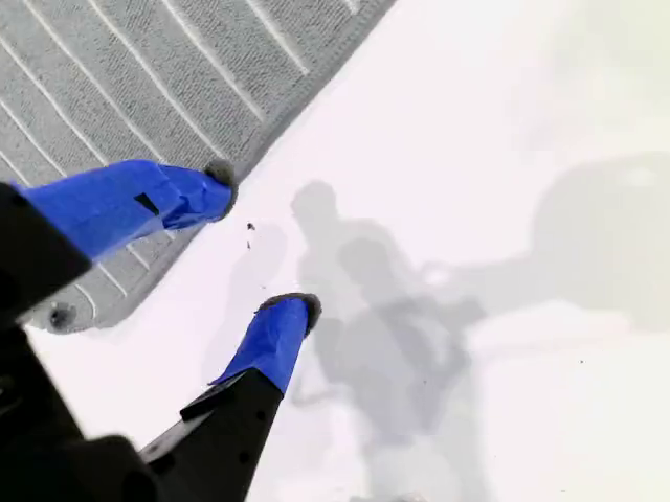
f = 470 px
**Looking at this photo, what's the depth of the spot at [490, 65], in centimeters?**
14.3 cm or so.

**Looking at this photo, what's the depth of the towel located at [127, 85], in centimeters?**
18.5 cm or so.

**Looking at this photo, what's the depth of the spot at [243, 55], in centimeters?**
16.3 cm or so.

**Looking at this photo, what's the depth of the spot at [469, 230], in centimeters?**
15.9 cm or so.

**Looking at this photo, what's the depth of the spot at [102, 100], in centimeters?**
19.1 cm or so.

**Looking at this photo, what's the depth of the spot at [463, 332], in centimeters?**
16.8 cm or so.

